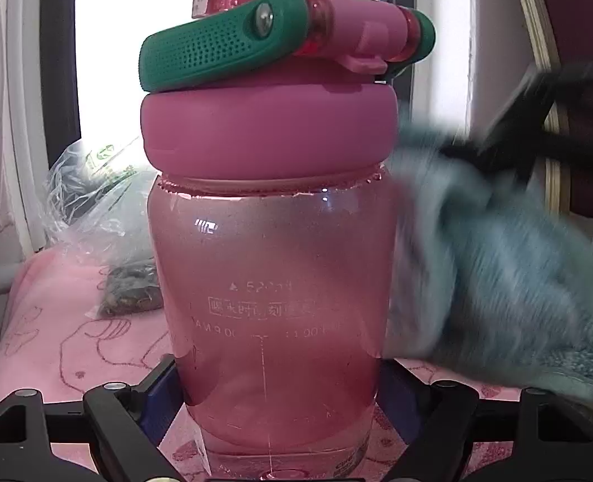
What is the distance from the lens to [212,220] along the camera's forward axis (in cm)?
8.8

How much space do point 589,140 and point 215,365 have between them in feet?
0.424

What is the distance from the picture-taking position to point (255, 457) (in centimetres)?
11.1

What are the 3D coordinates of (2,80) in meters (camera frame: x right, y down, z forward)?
(-0.284, -0.162, 0.311)

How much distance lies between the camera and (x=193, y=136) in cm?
8.2

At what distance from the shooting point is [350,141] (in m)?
0.084

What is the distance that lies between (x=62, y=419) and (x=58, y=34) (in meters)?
0.482

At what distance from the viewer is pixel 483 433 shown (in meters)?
0.085

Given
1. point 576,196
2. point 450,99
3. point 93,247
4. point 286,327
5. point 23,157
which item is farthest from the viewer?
point 450,99

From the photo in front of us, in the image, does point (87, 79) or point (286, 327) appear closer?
point (286, 327)

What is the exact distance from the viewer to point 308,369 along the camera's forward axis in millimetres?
101

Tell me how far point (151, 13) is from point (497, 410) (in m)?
0.541

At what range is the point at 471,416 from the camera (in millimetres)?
81

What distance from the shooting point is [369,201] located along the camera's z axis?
93 mm

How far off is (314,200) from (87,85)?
488 mm

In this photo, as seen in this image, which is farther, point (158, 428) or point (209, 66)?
point (158, 428)

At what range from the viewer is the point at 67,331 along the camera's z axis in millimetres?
253

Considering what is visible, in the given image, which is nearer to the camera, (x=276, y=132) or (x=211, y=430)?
(x=276, y=132)

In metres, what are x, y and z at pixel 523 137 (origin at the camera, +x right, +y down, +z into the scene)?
(0.071, -0.033, 0.114)

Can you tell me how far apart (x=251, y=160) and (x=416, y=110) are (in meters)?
0.543

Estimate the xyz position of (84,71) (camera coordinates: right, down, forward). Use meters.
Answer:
(-0.262, -0.215, 0.444)

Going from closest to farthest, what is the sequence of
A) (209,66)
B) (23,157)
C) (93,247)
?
(209,66), (93,247), (23,157)

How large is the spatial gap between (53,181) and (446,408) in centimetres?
35.1
